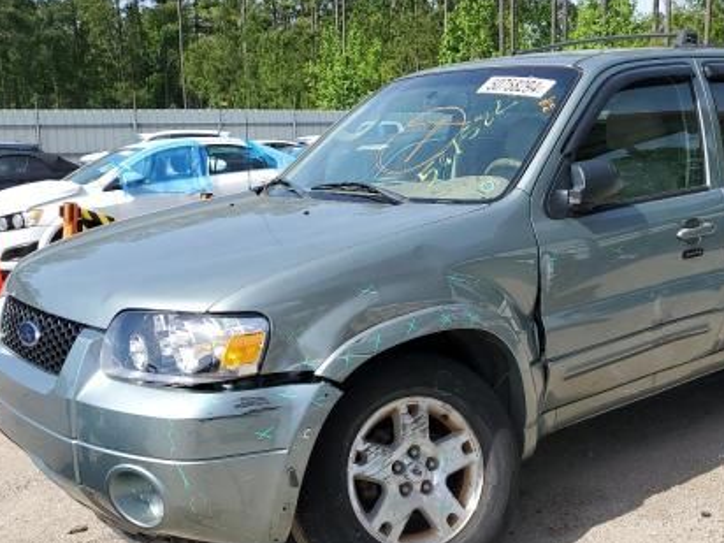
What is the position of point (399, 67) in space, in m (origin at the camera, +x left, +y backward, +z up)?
(-1.84, -45.41, 9.66)

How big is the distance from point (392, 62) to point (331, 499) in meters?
43.8

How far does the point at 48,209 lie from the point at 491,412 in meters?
8.43

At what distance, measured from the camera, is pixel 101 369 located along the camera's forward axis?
2.93m

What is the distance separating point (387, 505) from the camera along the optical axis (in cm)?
313

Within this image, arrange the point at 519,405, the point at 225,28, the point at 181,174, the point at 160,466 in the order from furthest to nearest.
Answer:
the point at 225,28
the point at 181,174
the point at 519,405
the point at 160,466

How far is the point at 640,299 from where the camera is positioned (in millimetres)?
3780

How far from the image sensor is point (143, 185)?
1225cm

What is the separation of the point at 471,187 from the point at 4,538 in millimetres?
2406

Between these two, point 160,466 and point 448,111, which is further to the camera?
point 448,111

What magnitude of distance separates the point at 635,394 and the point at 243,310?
1.93 m

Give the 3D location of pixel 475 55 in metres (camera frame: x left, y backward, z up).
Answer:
(-4.86, -40.46, 9.19)

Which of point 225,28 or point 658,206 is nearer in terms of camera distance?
point 658,206

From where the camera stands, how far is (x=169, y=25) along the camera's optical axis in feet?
231

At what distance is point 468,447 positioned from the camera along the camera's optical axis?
3.28 m

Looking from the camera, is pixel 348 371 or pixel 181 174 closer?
pixel 348 371

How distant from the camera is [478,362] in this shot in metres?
3.44

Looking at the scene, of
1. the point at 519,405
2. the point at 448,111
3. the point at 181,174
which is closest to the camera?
the point at 519,405

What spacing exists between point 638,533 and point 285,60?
47534 millimetres

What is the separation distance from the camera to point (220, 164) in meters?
13.6

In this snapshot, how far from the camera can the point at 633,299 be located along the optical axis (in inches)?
148

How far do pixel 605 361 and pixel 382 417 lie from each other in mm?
1110

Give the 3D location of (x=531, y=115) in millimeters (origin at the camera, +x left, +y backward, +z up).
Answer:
(-680, -3768, 625)
